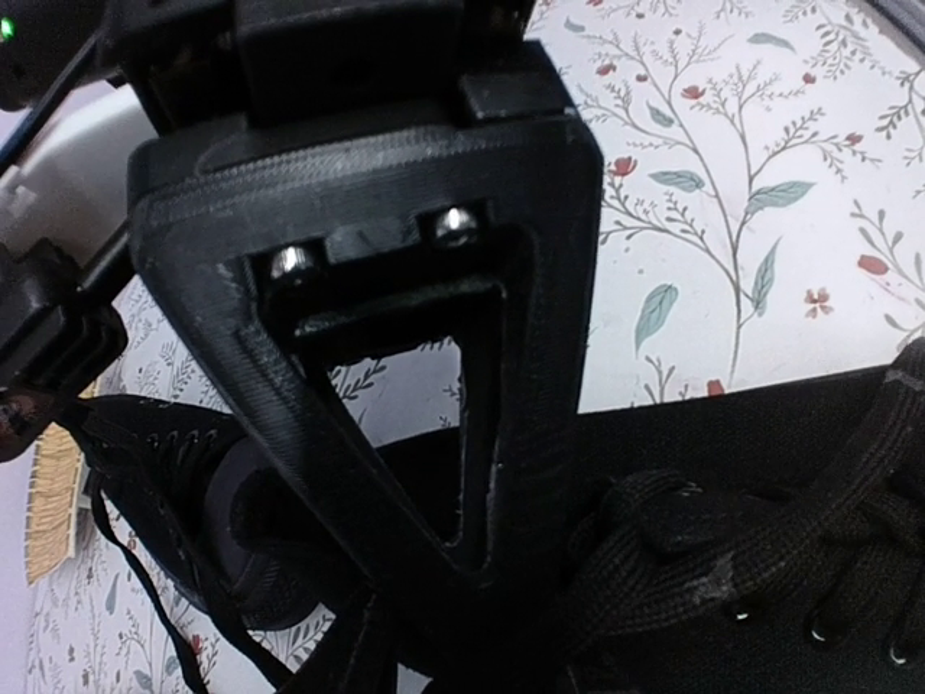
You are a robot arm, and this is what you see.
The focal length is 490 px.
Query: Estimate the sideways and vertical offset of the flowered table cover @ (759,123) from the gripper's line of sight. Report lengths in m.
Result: 0.123 metres right and 0.097 metres up.
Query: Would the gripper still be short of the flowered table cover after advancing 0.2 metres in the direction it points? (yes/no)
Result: No.
